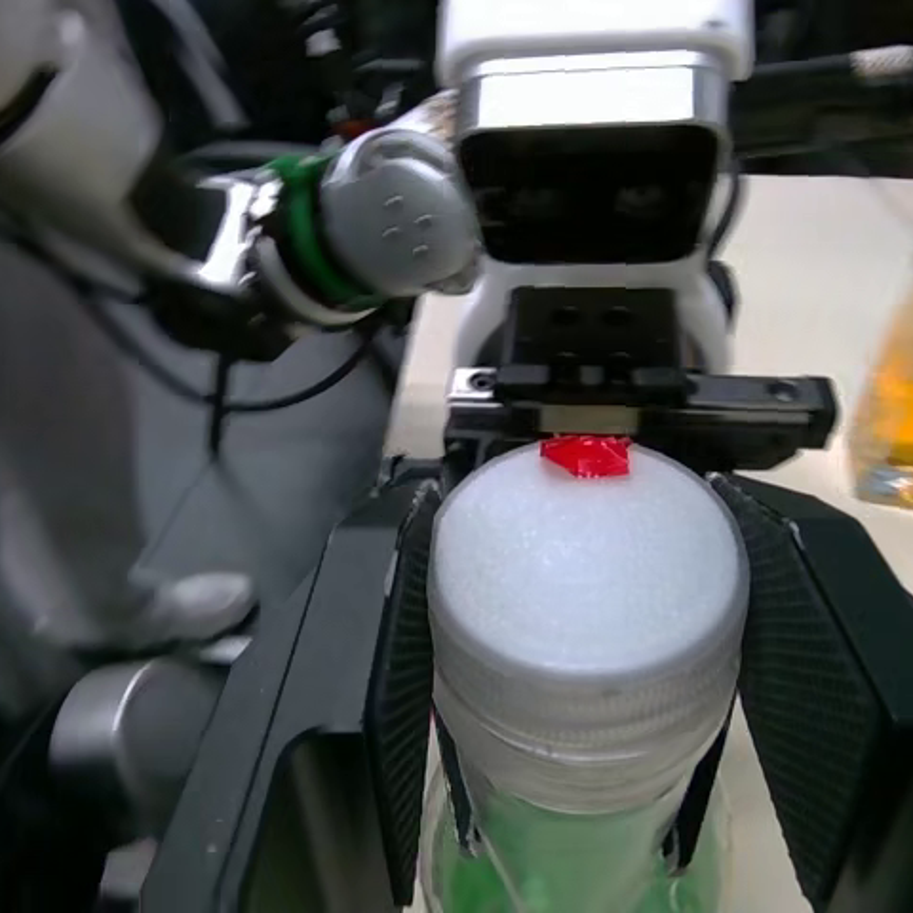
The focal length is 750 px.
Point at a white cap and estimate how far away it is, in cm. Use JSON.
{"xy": [590, 598], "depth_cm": 7.8}
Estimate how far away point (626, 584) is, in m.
0.08
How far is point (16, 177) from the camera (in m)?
0.24
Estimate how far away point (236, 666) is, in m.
0.06
